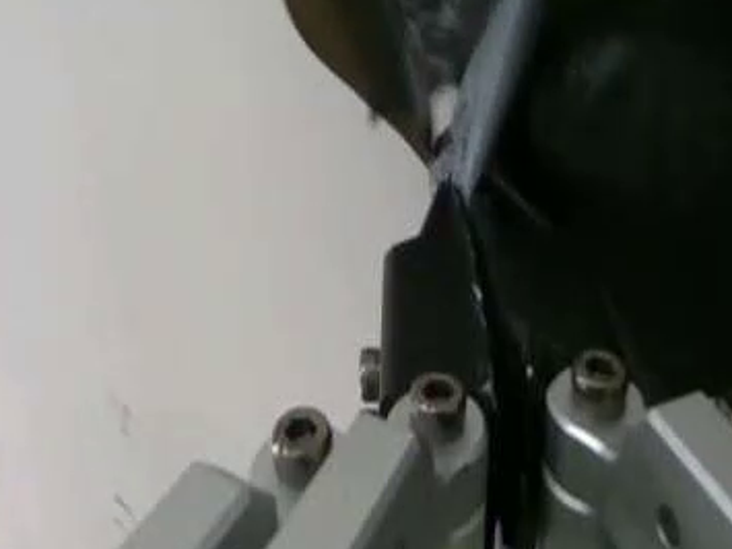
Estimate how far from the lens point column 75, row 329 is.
432 mm
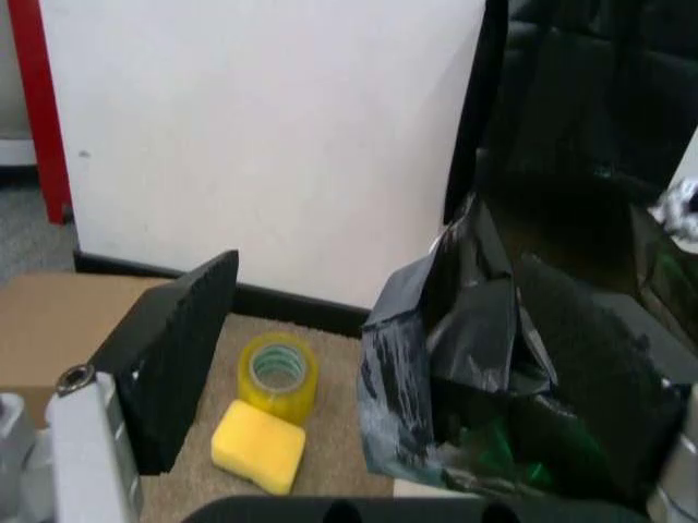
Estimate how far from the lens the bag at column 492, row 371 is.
237 mm
